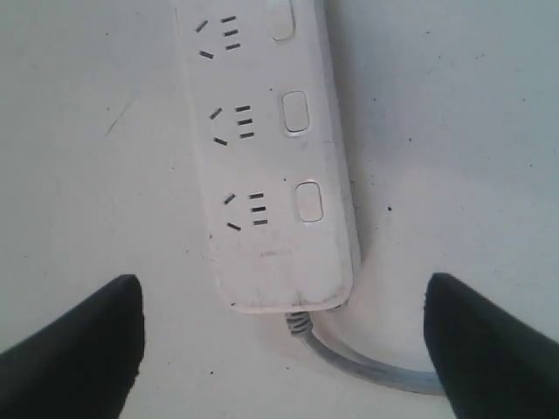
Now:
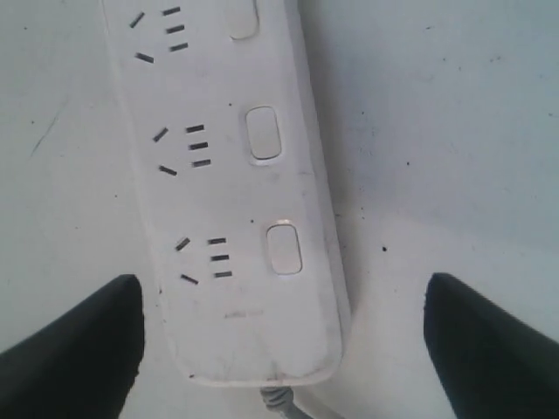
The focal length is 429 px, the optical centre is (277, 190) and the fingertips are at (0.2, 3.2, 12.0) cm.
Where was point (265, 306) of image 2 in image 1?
[292, 247]
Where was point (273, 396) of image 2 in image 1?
[297, 324]
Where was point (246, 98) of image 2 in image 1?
[283, 84]
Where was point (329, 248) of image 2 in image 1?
[345, 201]
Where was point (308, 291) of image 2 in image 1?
[327, 235]
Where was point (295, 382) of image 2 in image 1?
[315, 308]
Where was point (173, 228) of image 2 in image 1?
[222, 186]
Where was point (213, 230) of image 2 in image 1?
[254, 187]
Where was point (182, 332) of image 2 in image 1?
[226, 268]
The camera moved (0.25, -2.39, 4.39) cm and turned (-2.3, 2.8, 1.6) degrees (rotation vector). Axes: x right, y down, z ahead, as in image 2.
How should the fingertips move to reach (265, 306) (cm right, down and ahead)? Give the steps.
Same point in image 1: (292, 247)
Lens distortion: small
Without the rotation = (292, 247) rotated by (2.3, -2.8, -1.6) degrees = (272, 229)
Parallax in y = 229 − 306 = -77 px
Pixels from centre = 229 − 190 = 39 px
Depth = (focal length × move down − pixels from centre × move ahead) ÷ parallax = (429 × (-2.39) − 39 × 4.39) ÷ (-77) = (-1025.31 − 171.21) ÷ (-77) = -1196.52 ÷ (-77) = 15.5 cm
Right of the camera = (x − centre x) × depth ÷ focal length = (265 − 277) × 15.5 ÷ 429 = -0.4 cm
Down from the camera = (y − centre y) × depth ÷ focal length = (306 − 190) × 15.5 ÷ 429 = 4.2 cm
From the fingertips = (right, down, depth) − fingertips = (-0.4, 4.2, 15.5) − (0.2, 3.2, 12.0) = (-0.6, 1.0, 3.5) cm
Is that point where the fingertips would close? no
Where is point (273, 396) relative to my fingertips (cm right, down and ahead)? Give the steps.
Same point in image 1: (297, 324)
Lens distortion: small
Without the rotation = (297, 324) rotated by (2.3, -2.8, -1.6) degrees = (279, 305)
Parallax in y = 305 − 396 = -91 px
Pixels from centre = 305 − 190 = 115 px
Depth = (focal length × move down − pixels from centre × move ahead) ÷ parallax = (429 × (-2.39) − 115 × 4.39) ÷ (-91) = (-1025.31 − 504.85) ÷ (-91) = -1530.16 ÷ (-91) = 16.8 cm
Right of the camera = (x − centre x) × depth ÷ focal length = (273 − 277) × 16.8 ÷ 429 = -0.2 cm
Down from the camera = (y − centre y) × depth ÷ focal length = (396 − 190) × 16.8 ÷ 429 = 8.1 cm
From the fingertips = (right, down, depth) − fingertips = (-0.2, 8.1, 16.8) − (0.2, 3.2, 12.0) = (-0.4, 4.9, 4.8) cm
Is that point where the fingertips would close? no
